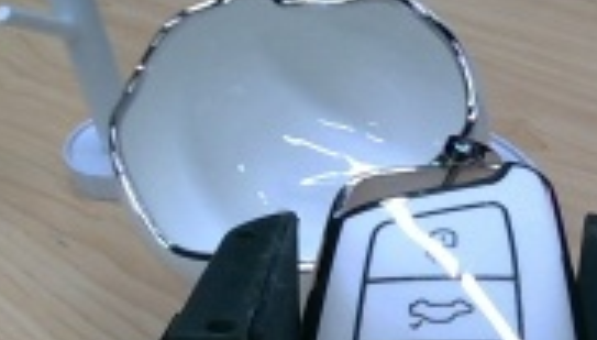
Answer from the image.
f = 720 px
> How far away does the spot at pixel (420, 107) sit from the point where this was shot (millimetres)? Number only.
283
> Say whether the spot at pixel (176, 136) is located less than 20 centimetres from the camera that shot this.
no
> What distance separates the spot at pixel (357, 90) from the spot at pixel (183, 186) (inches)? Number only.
3
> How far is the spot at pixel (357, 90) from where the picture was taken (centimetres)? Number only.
30
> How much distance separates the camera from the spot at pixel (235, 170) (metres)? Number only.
0.30
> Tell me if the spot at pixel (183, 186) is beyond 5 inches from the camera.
yes
